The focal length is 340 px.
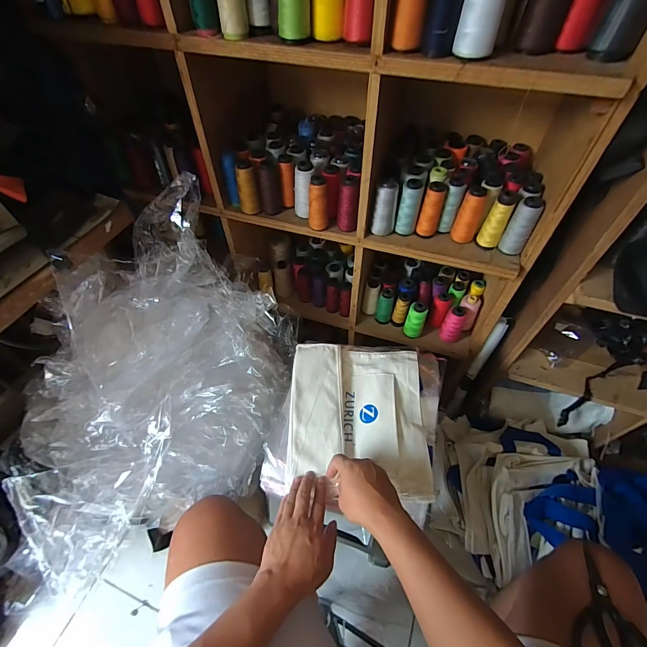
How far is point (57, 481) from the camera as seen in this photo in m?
0.520

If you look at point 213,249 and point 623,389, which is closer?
point 623,389

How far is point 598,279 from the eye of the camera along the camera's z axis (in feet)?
2.162

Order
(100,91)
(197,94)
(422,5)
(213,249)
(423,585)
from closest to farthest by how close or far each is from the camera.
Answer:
1. (423,585)
2. (422,5)
3. (197,94)
4. (100,91)
5. (213,249)

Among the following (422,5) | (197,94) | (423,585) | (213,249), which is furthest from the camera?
(213,249)

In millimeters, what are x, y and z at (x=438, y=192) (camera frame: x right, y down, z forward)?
(224, -256, 662)

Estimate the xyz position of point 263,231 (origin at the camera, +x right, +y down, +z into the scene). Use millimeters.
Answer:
(-185, -282, 1038)

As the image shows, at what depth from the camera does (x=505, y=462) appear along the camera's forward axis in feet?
2.662

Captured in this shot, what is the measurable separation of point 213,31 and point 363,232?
0.419 metres

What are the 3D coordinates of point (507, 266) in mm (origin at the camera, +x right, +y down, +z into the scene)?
(377, -118, 694)

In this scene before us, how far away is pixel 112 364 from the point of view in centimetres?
67.1

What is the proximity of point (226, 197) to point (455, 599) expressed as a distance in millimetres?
807

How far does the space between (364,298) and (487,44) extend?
0.605m

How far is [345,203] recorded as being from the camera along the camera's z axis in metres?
0.700

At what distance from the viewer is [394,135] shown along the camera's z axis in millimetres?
763

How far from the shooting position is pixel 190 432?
2.268 feet

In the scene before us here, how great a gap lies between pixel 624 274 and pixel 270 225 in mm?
743

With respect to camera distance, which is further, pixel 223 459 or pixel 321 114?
pixel 321 114

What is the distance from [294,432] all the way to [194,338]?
28.9 centimetres

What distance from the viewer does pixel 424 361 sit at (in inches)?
28.72

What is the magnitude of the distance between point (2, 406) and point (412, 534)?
1.136 meters

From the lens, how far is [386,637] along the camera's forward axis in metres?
0.839

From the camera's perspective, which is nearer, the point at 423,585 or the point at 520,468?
the point at 423,585
